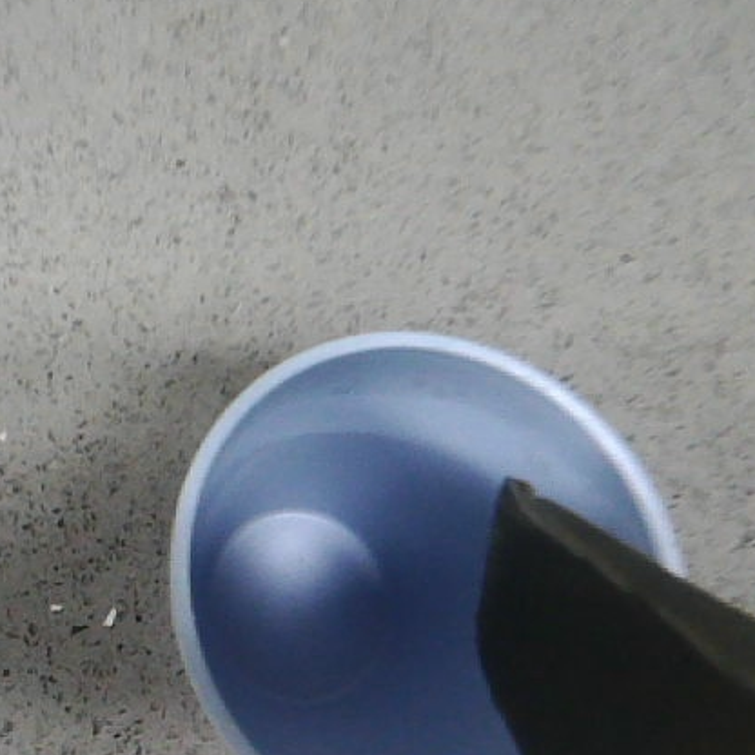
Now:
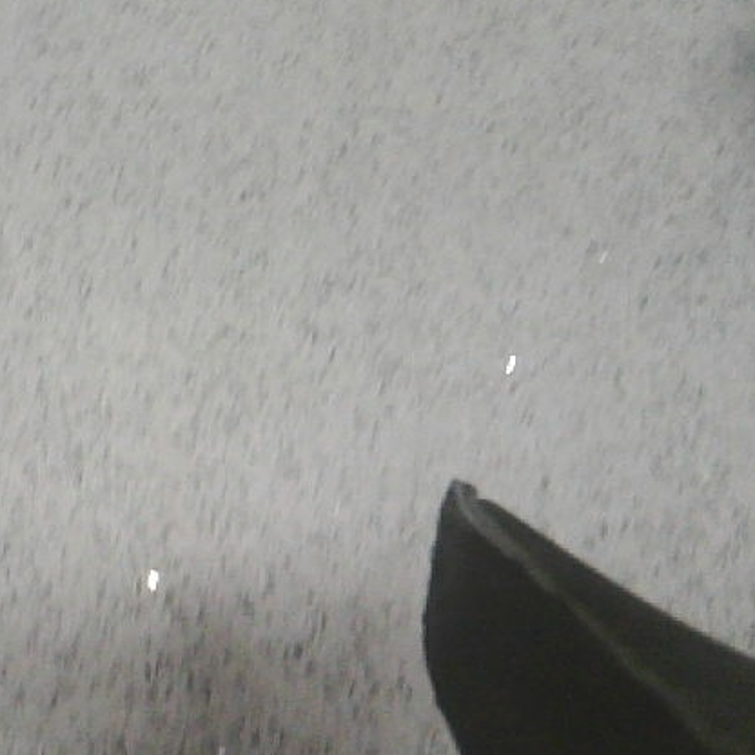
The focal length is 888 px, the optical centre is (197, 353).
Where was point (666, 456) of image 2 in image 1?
out of view
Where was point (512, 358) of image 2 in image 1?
out of view
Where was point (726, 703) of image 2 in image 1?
on the gripper
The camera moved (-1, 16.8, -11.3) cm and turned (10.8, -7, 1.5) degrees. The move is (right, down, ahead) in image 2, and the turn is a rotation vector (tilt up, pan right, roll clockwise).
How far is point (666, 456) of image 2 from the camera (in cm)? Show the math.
Match in image 1: out of view, so can't triangulate
Estimated depth ~ 27.2 cm
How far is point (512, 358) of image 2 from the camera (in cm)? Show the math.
Match in image 1: out of view, so can't triangulate
Estimated depth ~ 29.0 cm
